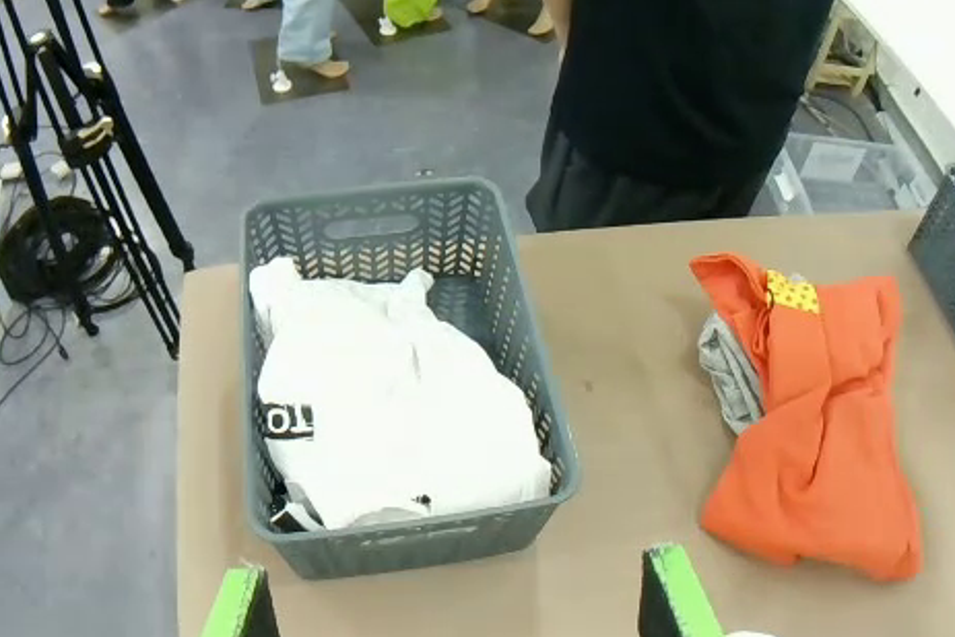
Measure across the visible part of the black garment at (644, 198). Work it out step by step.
True span ~ 26.8 cm
Edges: (542, 176), (721, 216)
Span in the image = sqrt((721 - 542)**2 + (216 - 176)**2) = 183 px
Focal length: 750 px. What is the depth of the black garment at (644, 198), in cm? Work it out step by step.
Depth = focal length * true span / span in the image = 750 * 26.8 / 183 = 109.8 cm
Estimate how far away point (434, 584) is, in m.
0.569
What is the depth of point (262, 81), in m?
2.298
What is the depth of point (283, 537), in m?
0.458
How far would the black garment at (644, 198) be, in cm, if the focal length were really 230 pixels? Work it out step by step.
Depth = focal length * true span / span in the image = 230 * 26.8 / 183 = 33.7 cm
